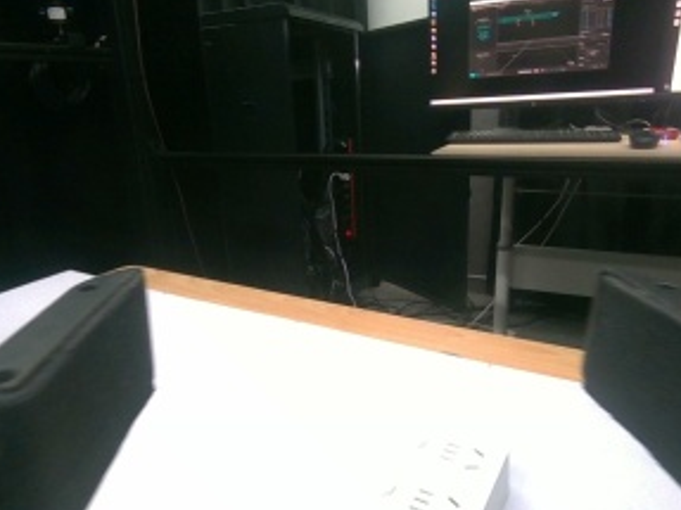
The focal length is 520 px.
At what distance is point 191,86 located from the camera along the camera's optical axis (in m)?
1.544

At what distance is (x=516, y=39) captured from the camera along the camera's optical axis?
61.32 inches

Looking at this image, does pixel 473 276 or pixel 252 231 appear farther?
pixel 473 276

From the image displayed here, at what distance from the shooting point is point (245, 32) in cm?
166.8

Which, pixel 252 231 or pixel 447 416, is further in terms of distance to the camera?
pixel 252 231

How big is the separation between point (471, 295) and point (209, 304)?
1.815m

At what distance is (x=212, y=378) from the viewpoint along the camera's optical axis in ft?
1.451

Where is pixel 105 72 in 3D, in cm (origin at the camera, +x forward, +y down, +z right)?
(135.6, -49.4, -63.5)

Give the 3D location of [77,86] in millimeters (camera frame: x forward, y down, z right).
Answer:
(1287, -434, -678)

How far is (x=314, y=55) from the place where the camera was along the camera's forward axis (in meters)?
2.004

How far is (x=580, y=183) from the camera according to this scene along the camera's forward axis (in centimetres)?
203.2

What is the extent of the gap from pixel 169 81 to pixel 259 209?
20.07 inches

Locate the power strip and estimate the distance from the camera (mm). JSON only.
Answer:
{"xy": [440, 496], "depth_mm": 266}

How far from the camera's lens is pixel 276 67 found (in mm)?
1670

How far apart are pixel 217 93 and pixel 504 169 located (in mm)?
1055

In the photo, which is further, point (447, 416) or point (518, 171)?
point (518, 171)

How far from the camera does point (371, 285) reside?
2504mm

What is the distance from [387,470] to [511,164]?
3.160 ft
